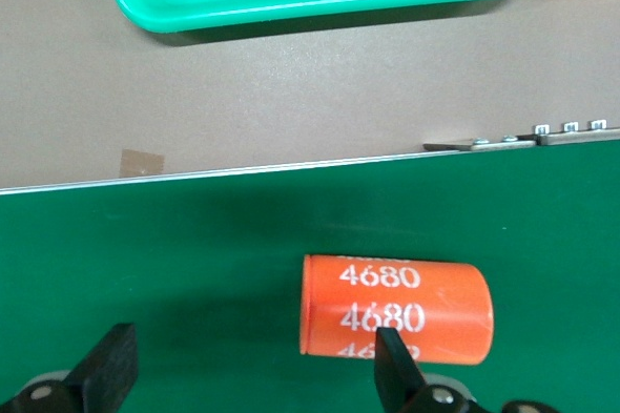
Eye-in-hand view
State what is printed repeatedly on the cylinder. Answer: The number 4680 in white
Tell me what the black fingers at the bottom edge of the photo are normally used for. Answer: They are used to grip and pick up objects.
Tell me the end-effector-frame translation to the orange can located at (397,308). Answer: Roughly 6.0 cm right, 0.5 cm up and 1.5 cm forward.
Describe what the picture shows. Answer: An orange cylinder lies on its side on a green surface near two black gripper fingers, with a beige surface and part of a bright green object beyond it.
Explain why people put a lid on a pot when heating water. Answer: A lid traps heat and steam, so the water boils sooner.
